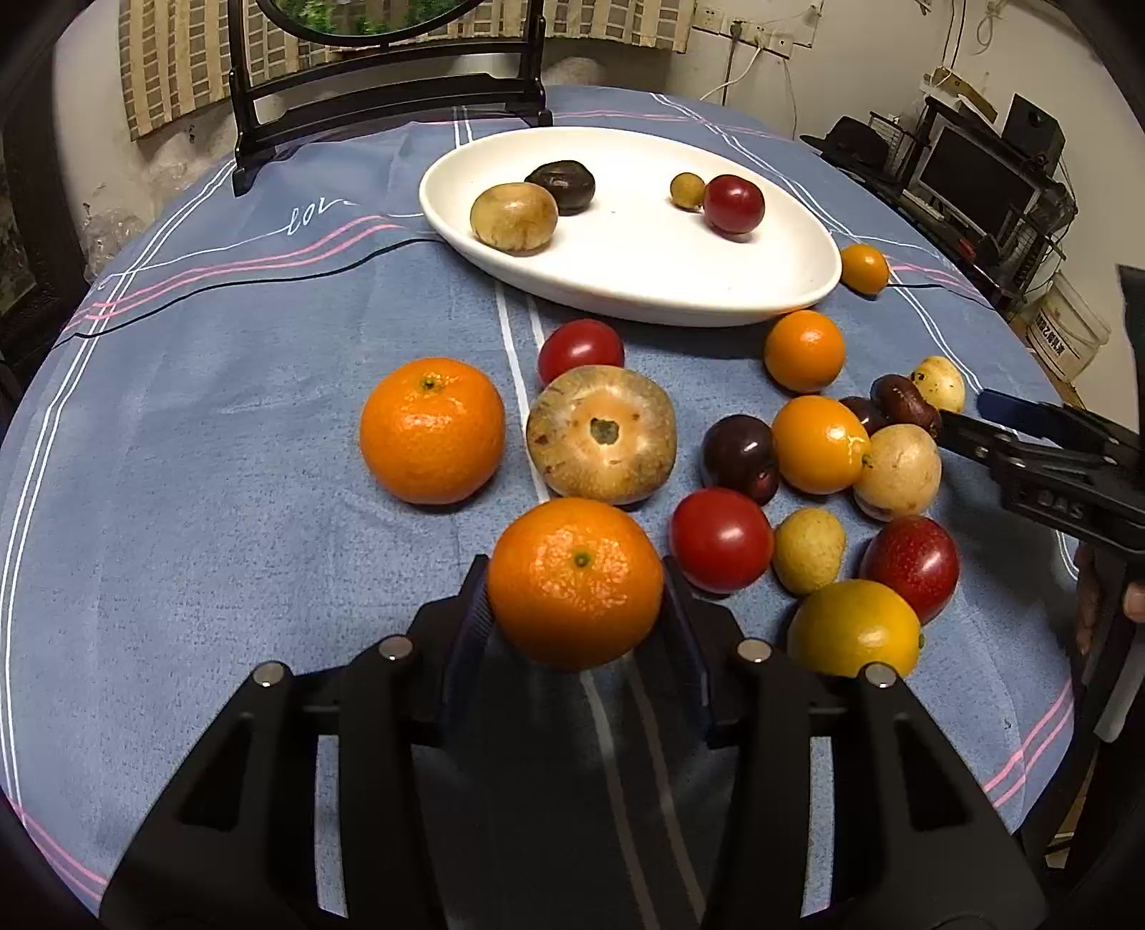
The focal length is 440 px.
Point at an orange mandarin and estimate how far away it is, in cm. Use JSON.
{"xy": [577, 584], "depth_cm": 9.1}
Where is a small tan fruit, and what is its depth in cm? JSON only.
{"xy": [688, 192], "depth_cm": 25.5}
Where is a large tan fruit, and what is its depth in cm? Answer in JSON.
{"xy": [602, 442], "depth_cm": 12.4}
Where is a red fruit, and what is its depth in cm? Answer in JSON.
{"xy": [734, 204], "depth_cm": 22.6}
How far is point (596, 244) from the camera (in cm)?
22.5
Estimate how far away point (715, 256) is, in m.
0.23
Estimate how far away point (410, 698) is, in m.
0.07
